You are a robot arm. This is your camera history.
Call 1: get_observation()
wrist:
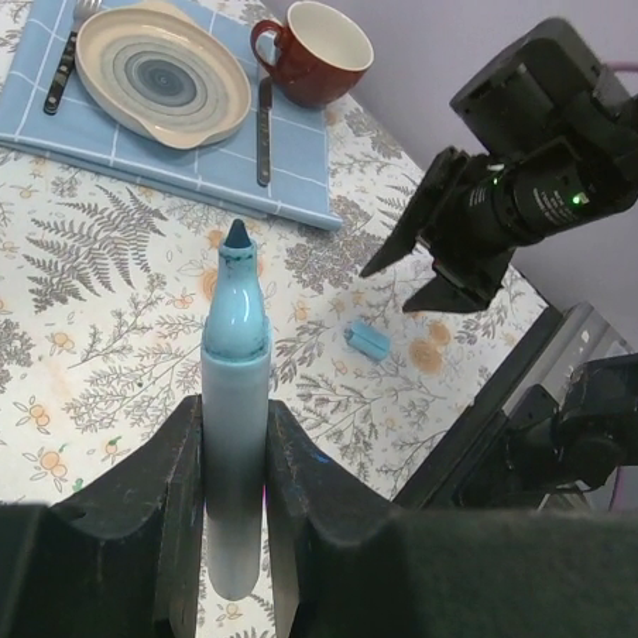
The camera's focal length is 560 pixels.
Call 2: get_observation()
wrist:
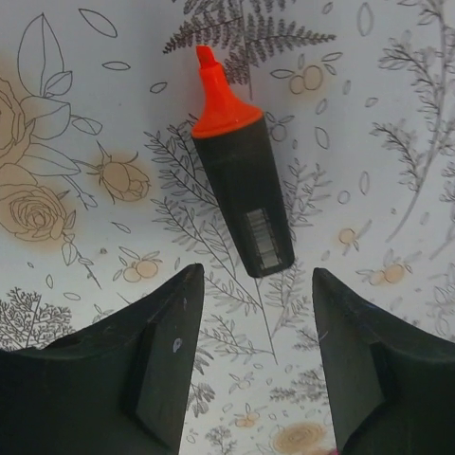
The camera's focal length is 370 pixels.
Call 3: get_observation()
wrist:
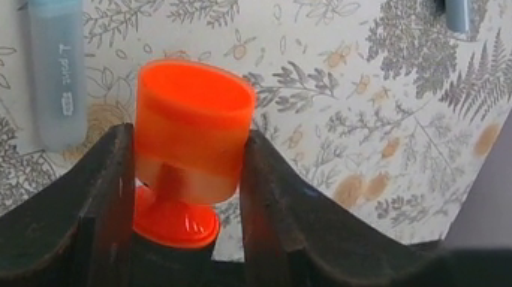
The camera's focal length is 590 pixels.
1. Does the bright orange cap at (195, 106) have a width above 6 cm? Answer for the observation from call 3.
no
